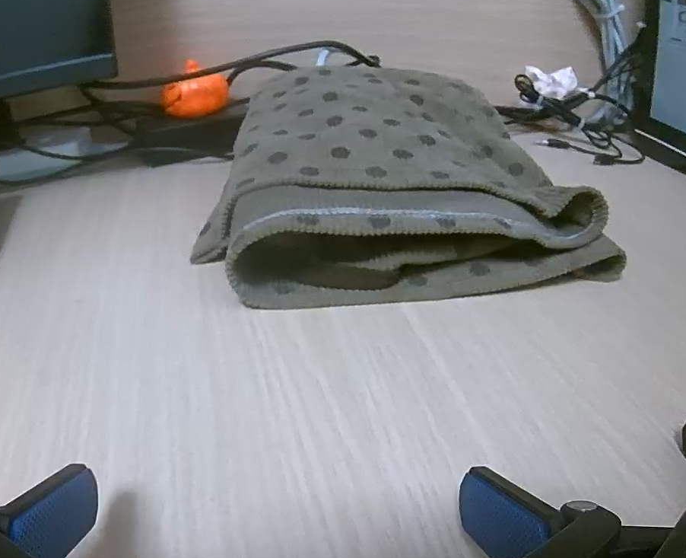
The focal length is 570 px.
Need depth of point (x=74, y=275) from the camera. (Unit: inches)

approximately 10.8 inches

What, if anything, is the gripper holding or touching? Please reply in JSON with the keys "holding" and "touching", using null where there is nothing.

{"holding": null, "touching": null}

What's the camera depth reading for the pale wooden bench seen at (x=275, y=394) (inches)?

approximately 7.8 inches

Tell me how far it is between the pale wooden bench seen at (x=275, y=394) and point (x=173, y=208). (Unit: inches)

approximately 7.9 inches

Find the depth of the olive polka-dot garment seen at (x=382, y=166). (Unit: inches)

approximately 10.7 inches

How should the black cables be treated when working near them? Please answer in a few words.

Avoid snagging or pulling them.

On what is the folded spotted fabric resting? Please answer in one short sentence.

The folded spotted fabric is resting on a pale wooden surface.

